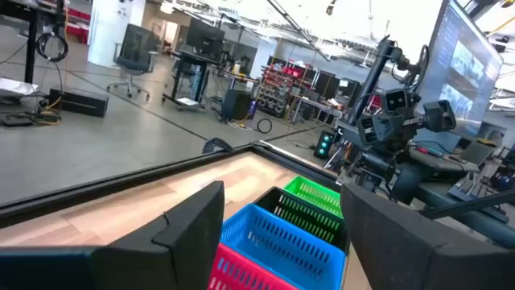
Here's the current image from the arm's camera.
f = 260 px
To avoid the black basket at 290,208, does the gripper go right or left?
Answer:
left
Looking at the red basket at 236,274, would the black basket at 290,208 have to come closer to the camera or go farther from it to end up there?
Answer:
closer
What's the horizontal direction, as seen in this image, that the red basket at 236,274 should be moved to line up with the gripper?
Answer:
right
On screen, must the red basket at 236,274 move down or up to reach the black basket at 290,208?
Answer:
up
